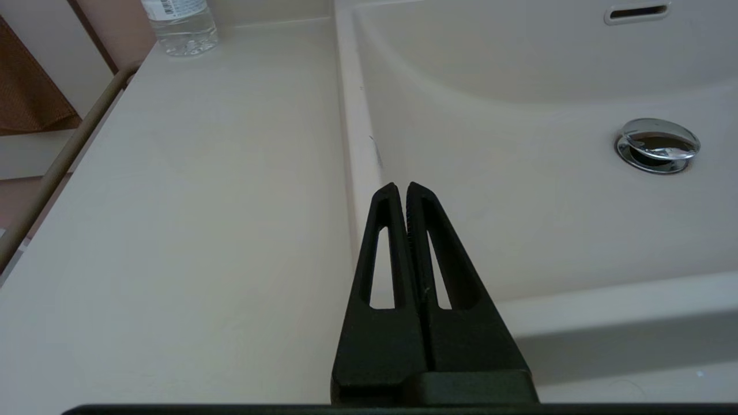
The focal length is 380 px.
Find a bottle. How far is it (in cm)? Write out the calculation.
Location: (180, 18)
Edge pixels: (153, 27), (215, 27)
Size in the image = 215 - 153 = 62 px
Physical size ≈ 7.1 cm
Depth = focal length × physical size / size in the image = 380 × 7.1 / 62 = 43.5 cm
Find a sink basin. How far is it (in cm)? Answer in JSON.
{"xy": [496, 88], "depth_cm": 41.4}
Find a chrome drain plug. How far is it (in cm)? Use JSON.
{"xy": [657, 146], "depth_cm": 35.7}
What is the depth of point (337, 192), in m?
0.33
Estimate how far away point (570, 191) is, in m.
0.34
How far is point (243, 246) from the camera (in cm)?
29.6
